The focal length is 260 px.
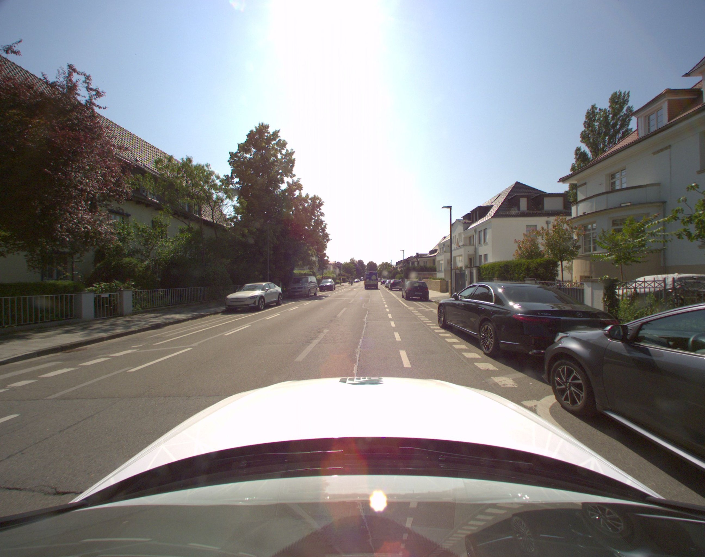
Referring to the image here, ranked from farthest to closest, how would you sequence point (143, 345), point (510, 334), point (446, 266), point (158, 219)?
point (446, 266) > point (158, 219) > point (143, 345) > point (510, 334)

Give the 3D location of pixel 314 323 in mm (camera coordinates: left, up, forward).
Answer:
(1467, -1584, 9071)

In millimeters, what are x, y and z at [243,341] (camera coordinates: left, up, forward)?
(2850, -1601, 6595)

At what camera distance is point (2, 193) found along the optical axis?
6.32m

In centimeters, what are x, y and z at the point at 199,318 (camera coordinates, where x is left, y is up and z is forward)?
(684, -177, 1143)

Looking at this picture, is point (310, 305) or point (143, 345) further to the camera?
point (310, 305)

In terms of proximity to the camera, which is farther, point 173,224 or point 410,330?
point 173,224

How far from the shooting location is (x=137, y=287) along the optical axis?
45.0 ft

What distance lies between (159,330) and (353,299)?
12.0 m

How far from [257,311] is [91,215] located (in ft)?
22.5

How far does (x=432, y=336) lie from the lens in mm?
7037

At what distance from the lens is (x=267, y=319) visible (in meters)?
10.3

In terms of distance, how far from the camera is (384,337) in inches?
266

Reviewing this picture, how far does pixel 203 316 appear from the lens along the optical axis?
12128 millimetres

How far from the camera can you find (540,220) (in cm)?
2867

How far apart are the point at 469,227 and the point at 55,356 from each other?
130 ft

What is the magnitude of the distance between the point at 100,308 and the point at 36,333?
5.05 meters

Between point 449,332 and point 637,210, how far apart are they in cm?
1381

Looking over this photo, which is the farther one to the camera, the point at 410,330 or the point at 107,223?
the point at 107,223

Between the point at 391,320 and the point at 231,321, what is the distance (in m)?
6.04

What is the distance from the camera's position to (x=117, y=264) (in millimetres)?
13567

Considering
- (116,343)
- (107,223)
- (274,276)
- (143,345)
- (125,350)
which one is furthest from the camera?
(274,276)

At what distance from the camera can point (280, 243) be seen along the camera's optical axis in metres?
27.2
